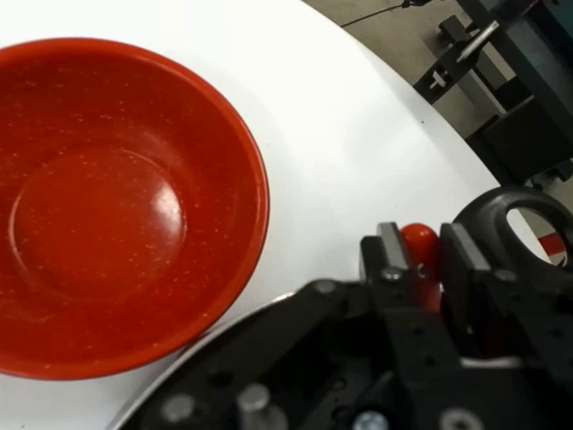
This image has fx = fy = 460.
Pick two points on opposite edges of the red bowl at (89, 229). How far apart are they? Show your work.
Real span ~ 15.9 cm
Opposite edges: (99, 43), (99, 376)
Span in the image = 376 - 43 = 333 px
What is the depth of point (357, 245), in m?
0.315
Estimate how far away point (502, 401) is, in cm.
8.5
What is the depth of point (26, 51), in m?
0.219
